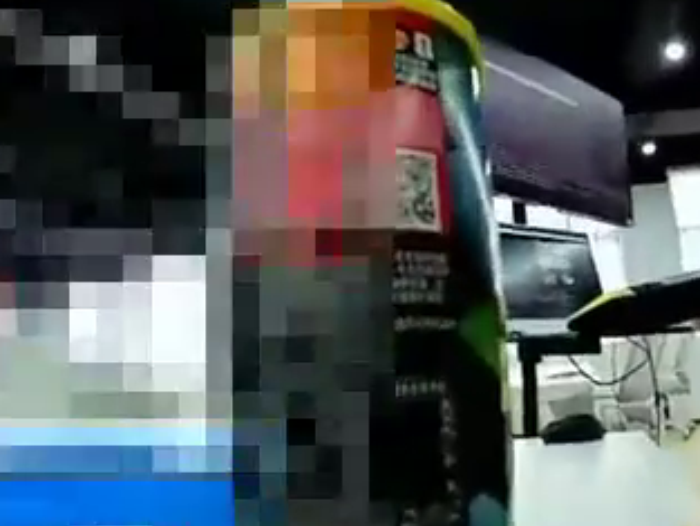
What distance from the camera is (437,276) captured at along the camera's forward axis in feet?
0.253

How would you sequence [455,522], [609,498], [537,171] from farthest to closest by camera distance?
[537,171]
[609,498]
[455,522]

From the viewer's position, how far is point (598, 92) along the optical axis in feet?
3.457

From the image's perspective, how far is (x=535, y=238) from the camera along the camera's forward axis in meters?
1.008

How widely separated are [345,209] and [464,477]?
48 mm

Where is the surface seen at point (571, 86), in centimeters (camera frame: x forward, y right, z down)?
(101.7, 52.4, -45.2)

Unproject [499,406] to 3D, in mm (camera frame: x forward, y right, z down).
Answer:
(80, 27, 26)

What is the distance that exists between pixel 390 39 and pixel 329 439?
73mm

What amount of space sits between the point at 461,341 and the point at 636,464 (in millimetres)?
470

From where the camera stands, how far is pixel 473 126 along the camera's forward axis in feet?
0.306

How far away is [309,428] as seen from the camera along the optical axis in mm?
68

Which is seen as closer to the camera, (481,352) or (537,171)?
(481,352)

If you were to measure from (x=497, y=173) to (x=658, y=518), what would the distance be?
746 millimetres

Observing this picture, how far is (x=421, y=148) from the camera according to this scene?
0.270ft

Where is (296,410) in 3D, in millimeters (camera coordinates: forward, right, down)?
(69, -9, 22)

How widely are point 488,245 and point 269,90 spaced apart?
0.050 meters

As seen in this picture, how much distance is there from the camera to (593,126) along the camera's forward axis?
3.368 feet

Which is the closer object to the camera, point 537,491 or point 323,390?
point 323,390

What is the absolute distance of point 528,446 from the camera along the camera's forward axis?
0.581 metres

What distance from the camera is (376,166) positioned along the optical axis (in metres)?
0.079

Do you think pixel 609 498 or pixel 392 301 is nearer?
pixel 392 301

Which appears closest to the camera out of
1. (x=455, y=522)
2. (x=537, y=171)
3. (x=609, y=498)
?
(x=455, y=522)
